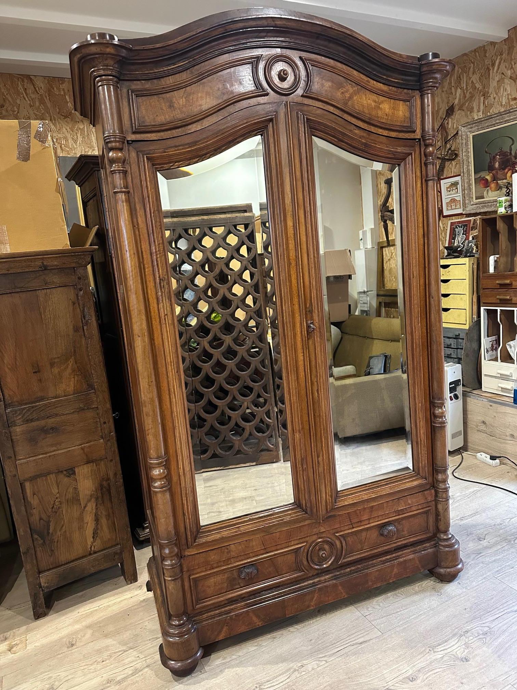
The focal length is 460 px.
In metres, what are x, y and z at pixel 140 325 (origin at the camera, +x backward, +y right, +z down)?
(-1.35, -0.34, -0.06)

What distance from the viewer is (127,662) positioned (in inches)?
61.8

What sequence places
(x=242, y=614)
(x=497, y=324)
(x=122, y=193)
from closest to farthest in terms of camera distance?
1. (x=122, y=193)
2. (x=242, y=614)
3. (x=497, y=324)

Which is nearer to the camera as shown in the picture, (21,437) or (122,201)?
(122,201)

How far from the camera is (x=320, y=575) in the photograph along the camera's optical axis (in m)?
1.63

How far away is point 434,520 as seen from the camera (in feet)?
5.82

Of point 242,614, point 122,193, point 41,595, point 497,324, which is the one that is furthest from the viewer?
point 497,324

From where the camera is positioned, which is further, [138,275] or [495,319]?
[495,319]

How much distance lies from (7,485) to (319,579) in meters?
1.21

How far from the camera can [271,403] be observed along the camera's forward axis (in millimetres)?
1562

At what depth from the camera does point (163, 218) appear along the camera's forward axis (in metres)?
1.38

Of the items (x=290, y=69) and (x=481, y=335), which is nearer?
(x=290, y=69)

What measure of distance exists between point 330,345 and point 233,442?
18.1 inches

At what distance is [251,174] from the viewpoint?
1.44 meters

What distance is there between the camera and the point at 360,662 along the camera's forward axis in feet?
4.82

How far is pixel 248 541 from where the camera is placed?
5.01 feet

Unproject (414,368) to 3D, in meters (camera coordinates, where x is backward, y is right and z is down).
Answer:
(-1.69, 0.57, 0.09)

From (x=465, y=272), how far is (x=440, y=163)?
0.94 meters

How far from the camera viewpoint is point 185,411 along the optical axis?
4.78ft

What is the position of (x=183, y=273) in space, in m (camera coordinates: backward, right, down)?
(-1.45, -0.23, -0.22)

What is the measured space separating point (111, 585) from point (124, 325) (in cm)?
117

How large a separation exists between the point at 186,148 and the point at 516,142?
2394 millimetres

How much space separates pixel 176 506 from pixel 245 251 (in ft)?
2.74
